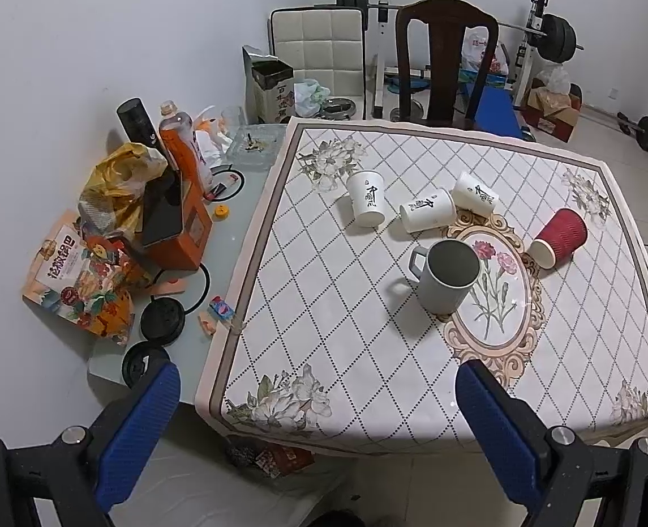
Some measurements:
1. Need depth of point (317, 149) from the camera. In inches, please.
~30.7 inches
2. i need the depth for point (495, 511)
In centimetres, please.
~85.6 centimetres
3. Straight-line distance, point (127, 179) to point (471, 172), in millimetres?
~713 millimetres
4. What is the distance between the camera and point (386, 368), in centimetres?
~50.1 centimetres
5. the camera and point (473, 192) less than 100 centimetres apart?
Yes
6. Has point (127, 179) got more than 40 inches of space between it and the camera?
No
